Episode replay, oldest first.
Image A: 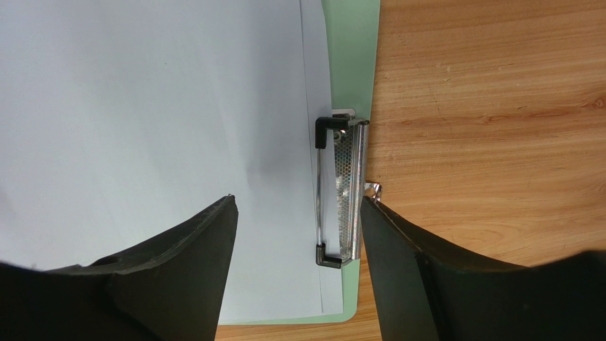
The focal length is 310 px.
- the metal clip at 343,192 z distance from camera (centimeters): 17.6
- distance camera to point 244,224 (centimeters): 18.4
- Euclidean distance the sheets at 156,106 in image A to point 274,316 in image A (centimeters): 16.5
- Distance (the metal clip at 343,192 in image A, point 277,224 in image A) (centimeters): 4.4
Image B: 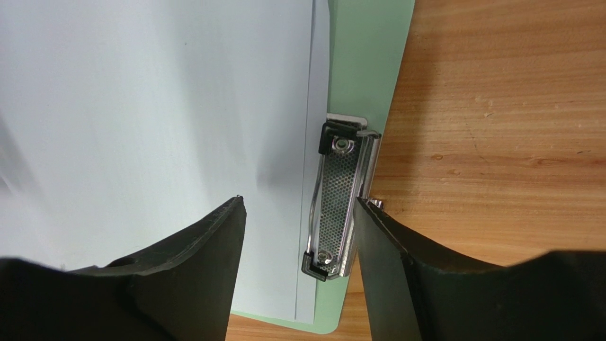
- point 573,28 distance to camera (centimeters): 11.1
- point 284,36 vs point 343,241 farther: point 343,241
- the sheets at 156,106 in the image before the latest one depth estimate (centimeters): 15.1
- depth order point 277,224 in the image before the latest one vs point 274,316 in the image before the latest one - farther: point 274,316 in the image before the latest one
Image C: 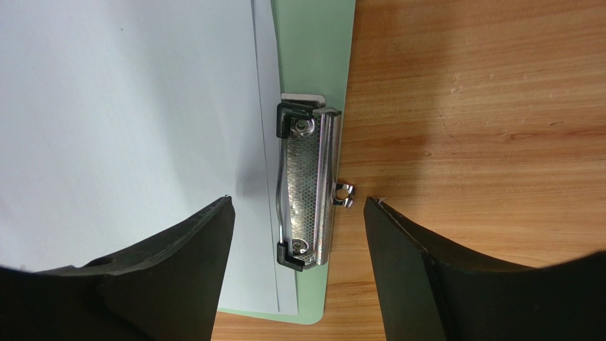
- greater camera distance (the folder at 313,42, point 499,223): point 499,223
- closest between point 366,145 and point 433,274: point 433,274
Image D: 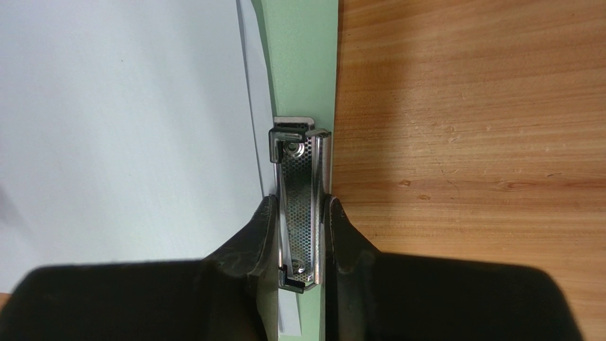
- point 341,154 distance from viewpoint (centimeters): 13.9
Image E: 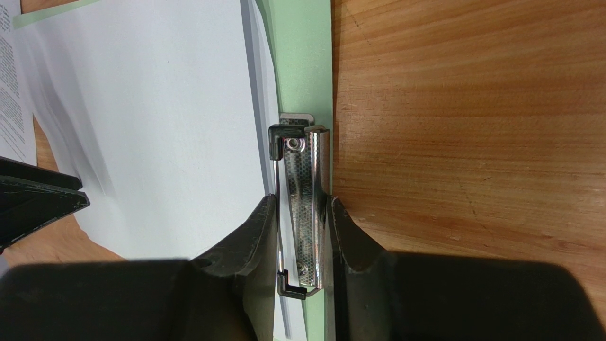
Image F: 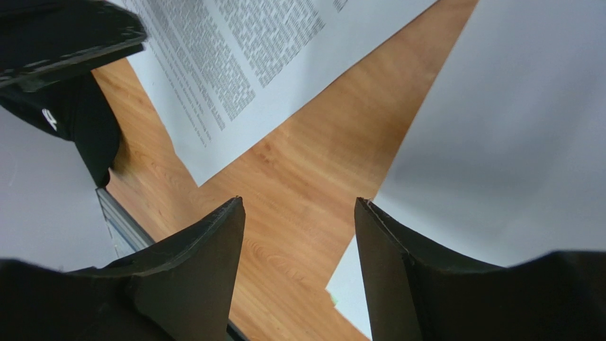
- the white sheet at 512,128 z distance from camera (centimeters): 11.0
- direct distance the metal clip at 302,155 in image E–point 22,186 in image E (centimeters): 22.9
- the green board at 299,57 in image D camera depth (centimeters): 12.0
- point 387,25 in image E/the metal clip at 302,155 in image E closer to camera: point 387,25 in image E
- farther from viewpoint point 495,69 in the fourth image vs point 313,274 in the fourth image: point 313,274 in the fourth image
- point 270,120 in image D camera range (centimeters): 13.3
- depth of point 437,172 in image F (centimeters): 13.5
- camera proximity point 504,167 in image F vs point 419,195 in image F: point 504,167 in image F
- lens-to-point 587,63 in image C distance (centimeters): 11.1
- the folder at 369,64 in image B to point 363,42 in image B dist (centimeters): 0.9
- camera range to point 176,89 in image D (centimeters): 13.7
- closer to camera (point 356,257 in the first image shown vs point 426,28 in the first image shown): point 426,28 in the first image shown
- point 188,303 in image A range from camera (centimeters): 8.8
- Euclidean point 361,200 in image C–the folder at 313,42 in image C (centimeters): 8.0
